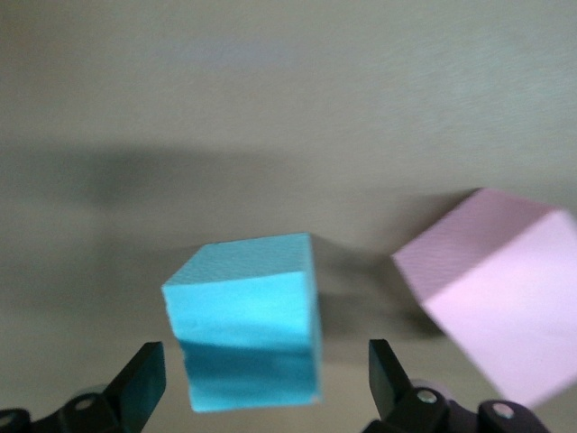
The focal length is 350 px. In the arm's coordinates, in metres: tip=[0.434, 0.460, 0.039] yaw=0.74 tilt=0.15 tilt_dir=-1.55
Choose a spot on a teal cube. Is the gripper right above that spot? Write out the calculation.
Teal cube: pixel (245, 318)
Going straight down, the gripper lands at: (267, 345)
Offset right in the picture: about -0.003 m
Offset up in the picture: about 0.029 m
Picture right, in the arm's axes = (cos(yaw), sin(yaw)) = (cos(0.74), sin(0.74)) = (0.738, 0.674)
Picture up, in the arm's axes = (-sin(yaw), cos(yaw)) = (-0.674, 0.738)
Move = offset right * picture right + offset up * picture up = -0.003 * (0.738, 0.674) + 0.029 * (-0.674, 0.738) = (-0.022, 0.019) m
Goal = tip + move = (0.434, 0.460) + (-0.022, 0.019) = (0.412, 0.479) m
Length of the move = sqrt((-0.022)^2 + 0.019^2) = 0.029 m
Lined up (within 0.02 m)? 0.029 >= 0.02, so no
